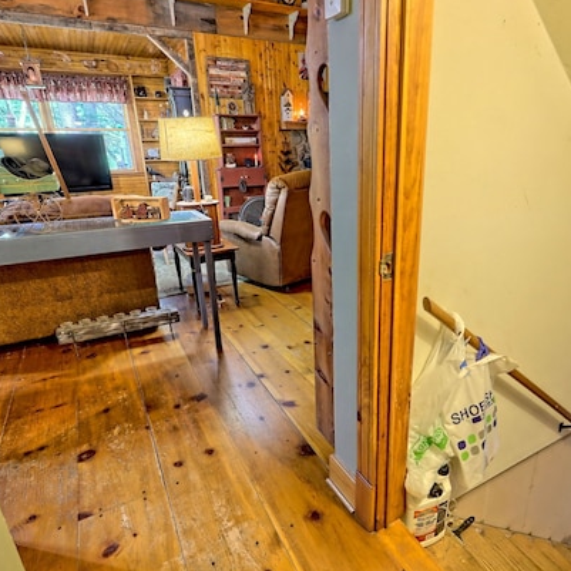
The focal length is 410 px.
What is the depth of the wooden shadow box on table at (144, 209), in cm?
227.3
